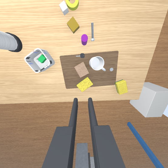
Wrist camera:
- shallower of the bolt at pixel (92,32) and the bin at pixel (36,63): the bolt
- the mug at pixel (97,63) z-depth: 0.401 m
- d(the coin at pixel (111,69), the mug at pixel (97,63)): 0.105 m
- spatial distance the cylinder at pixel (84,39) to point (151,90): 1.248 m
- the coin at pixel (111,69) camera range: 0.418 m
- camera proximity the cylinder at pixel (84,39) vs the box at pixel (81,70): the cylinder
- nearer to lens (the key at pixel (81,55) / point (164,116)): the key at pixel (81,55)
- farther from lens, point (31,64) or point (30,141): point (30,141)
